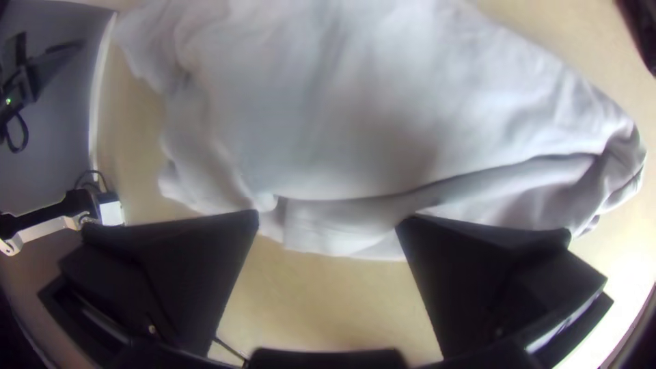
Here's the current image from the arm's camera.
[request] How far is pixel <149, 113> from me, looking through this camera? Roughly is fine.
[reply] 249 millimetres
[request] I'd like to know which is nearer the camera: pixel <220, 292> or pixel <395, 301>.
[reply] pixel <220, 292>
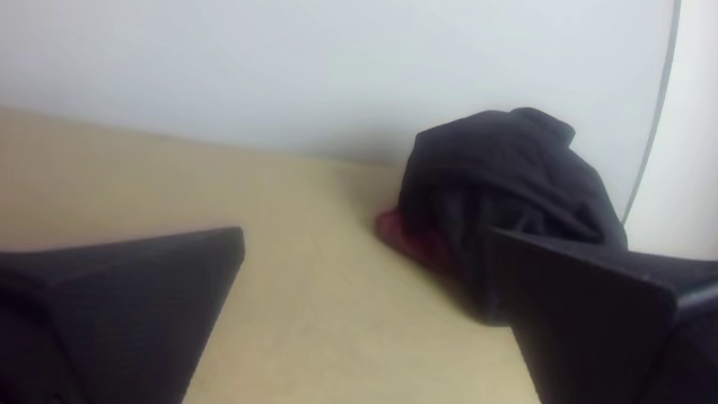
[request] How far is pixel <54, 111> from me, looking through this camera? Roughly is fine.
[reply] 703 millimetres
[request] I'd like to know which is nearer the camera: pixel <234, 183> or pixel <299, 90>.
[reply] pixel <234, 183>
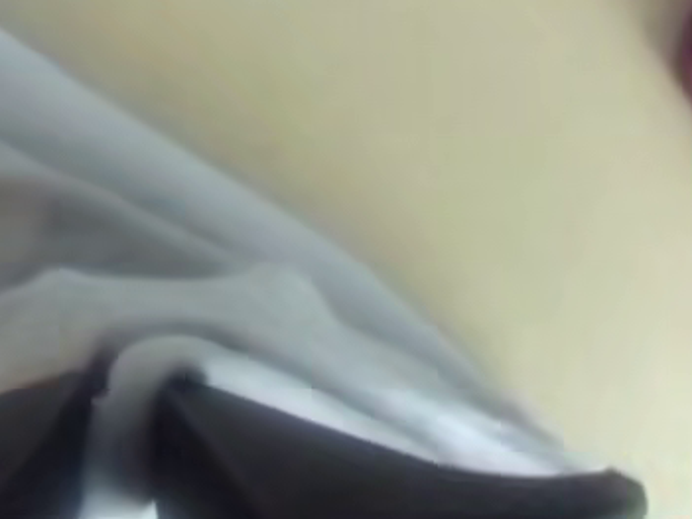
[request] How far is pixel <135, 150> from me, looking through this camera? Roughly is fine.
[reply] 291 millimetres
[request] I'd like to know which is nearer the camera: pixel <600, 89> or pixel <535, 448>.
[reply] pixel <535, 448>
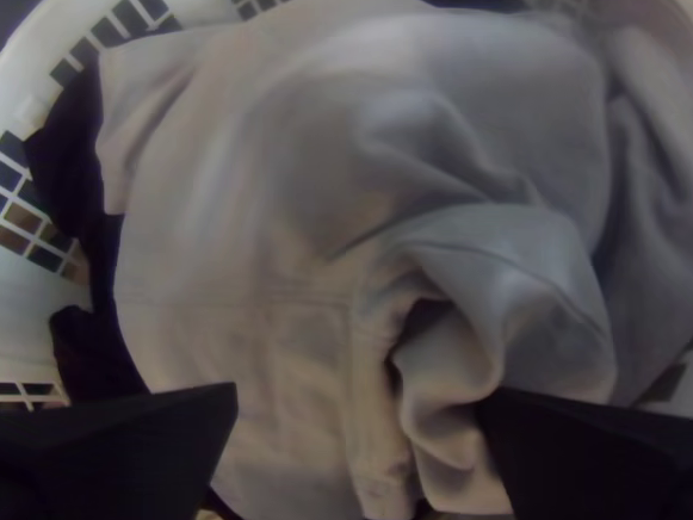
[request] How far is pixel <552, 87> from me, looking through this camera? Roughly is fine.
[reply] 135 millimetres
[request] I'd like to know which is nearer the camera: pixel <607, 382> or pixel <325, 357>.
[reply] pixel <607, 382>
